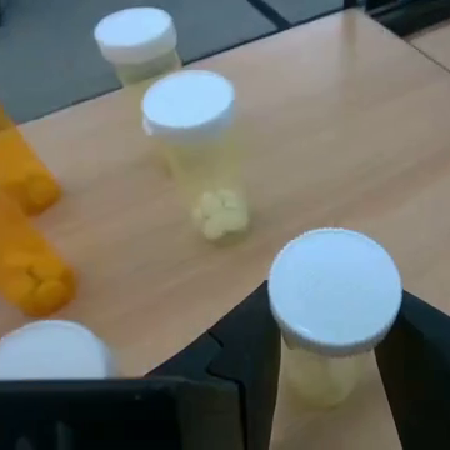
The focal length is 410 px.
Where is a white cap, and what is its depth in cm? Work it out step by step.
Pixel: (335, 291)
Endpoints: (269, 292), (401, 292)
Size in pixels = 401 − 269 = 132 px
Physical size ≈ 2.7 cm
Distance from the camera = focal length × physical size ÷ size in pixels = 410 × 2.7 ÷ 132 = 8.4 cm
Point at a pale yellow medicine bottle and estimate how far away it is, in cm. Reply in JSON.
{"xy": [188, 101], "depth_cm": 11.3}
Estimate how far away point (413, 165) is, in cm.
18.1
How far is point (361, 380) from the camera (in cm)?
13.1
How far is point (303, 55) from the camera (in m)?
0.234
